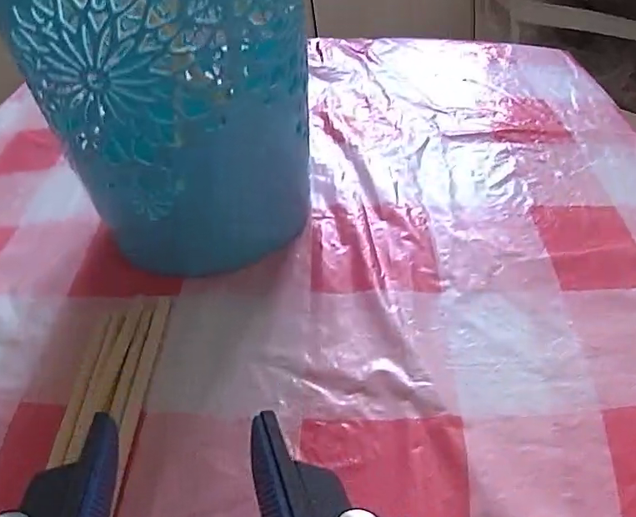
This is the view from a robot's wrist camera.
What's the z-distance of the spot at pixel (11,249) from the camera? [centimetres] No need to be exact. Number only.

24

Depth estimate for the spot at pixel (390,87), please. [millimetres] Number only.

337

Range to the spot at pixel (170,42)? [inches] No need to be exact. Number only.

6

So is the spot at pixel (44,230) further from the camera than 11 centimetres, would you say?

yes

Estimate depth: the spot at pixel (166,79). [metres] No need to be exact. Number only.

0.15

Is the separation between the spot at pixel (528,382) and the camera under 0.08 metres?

no

